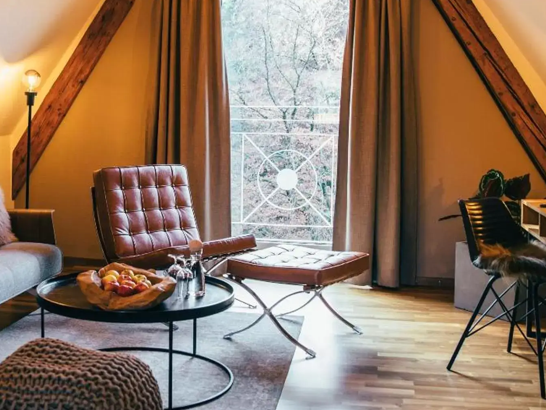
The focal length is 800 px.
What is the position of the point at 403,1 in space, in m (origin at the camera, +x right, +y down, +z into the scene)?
(0.85, -1.34, 5.34)

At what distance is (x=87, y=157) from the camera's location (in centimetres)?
581

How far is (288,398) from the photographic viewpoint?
3.38 metres

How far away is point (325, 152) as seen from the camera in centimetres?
582

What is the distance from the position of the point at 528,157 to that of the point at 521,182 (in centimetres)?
54

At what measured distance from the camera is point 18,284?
404 centimetres

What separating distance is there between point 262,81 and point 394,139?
1057mm

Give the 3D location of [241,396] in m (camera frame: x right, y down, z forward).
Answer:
(-0.13, 0.77, 3.35)

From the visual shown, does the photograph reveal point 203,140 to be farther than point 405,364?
Yes

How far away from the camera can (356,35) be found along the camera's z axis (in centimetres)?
537

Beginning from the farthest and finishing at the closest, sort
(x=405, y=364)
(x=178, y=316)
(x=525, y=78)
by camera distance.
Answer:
(x=525, y=78) → (x=405, y=364) → (x=178, y=316)

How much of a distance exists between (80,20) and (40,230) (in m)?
1.67

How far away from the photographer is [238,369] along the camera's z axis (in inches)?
146

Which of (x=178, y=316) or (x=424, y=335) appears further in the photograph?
(x=424, y=335)

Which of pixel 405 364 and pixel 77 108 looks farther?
pixel 77 108

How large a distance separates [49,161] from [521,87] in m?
3.30

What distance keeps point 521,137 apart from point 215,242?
2273 mm

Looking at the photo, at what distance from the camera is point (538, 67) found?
16.2 ft

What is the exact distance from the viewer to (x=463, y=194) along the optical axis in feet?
18.2

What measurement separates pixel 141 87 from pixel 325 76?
4.34 feet

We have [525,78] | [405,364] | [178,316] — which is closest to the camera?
[178,316]

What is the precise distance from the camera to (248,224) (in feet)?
19.7

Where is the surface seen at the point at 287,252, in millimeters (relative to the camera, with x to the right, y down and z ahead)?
(69, 242, 4268)
